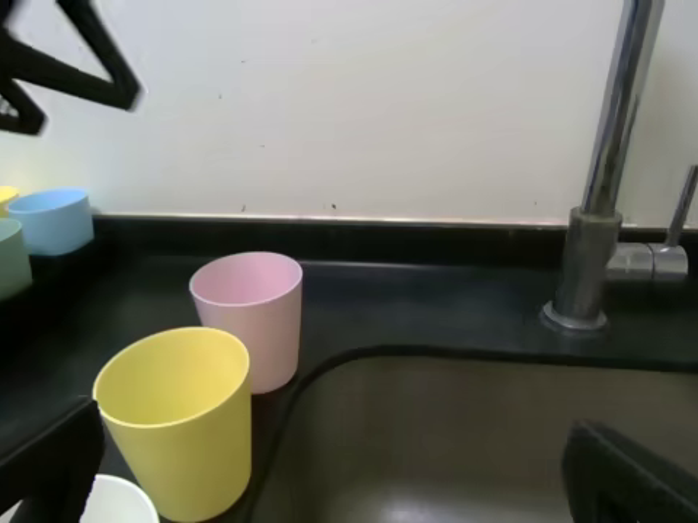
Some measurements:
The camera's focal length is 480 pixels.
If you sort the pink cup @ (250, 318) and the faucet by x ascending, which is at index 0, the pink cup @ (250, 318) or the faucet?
The pink cup

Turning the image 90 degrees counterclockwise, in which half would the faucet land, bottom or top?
Top

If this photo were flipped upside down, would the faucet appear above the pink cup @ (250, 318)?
No

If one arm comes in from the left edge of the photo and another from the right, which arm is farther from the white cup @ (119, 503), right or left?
Right

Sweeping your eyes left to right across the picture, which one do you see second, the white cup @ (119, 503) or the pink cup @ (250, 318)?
The pink cup

